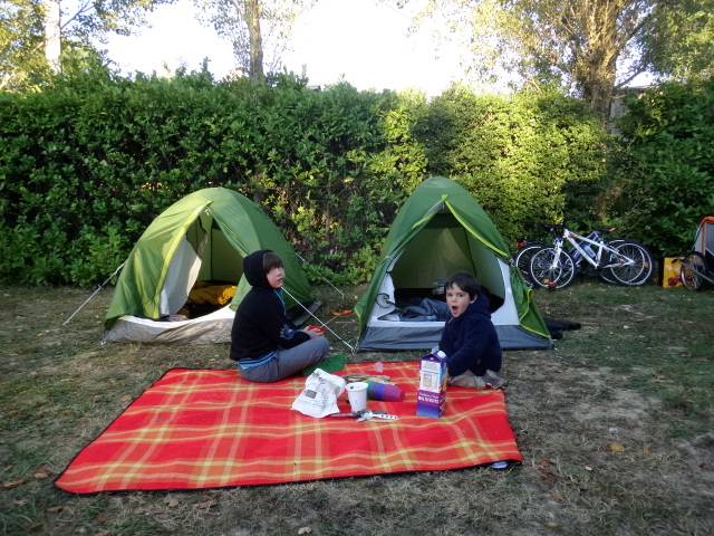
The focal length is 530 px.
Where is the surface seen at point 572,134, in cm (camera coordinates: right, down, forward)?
(336, -208, 822)

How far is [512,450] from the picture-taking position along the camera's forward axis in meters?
2.98

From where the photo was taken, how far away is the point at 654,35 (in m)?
12.9

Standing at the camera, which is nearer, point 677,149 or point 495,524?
point 495,524

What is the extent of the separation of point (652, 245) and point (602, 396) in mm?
5072

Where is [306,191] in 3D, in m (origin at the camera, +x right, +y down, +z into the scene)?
(-0.77, -1.16, 7.99)

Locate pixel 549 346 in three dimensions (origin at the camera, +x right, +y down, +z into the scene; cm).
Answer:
(178, 73, 488)

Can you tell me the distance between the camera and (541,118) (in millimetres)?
8188

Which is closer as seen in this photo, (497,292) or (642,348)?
(642,348)

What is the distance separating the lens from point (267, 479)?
279 centimetres

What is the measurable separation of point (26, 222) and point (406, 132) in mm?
5661

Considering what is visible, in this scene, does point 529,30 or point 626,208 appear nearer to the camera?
point 626,208

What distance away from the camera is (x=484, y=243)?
494cm

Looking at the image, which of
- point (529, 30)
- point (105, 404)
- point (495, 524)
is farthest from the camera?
point (529, 30)

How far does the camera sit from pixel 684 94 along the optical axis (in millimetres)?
7793

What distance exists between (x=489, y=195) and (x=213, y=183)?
13.7ft

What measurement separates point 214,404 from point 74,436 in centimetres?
89

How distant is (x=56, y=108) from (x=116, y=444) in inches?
236

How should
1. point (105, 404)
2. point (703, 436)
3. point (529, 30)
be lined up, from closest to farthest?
1. point (703, 436)
2. point (105, 404)
3. point (529, 30)

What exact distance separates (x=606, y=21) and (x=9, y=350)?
1214 cm

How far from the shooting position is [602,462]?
2939 mm

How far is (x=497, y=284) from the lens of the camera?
6141mm

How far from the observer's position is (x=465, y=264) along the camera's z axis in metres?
6.87
